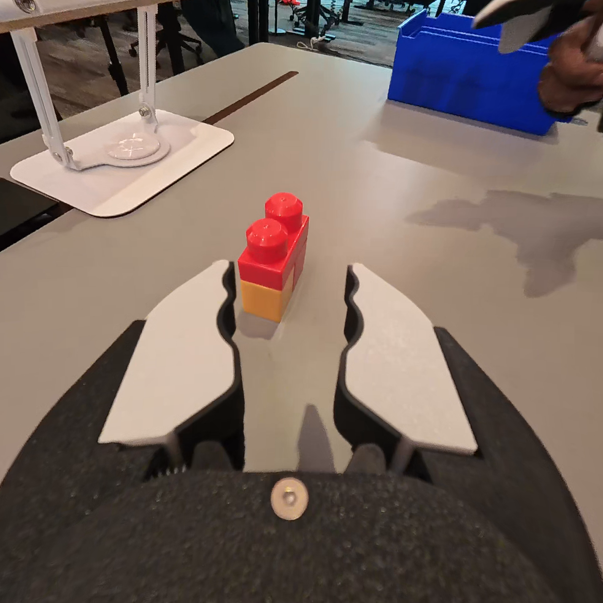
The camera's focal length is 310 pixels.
The surface at (372,490) lies at roughly 0.053 metres from the camera.
The surface at (594,326) lies at roughly 0.266 metres from the camera.
The camera is separated from the surface at (352,536) by 0.048 metres.
Measured from the camera, the surface at (414,261) is 0.295 metres away.
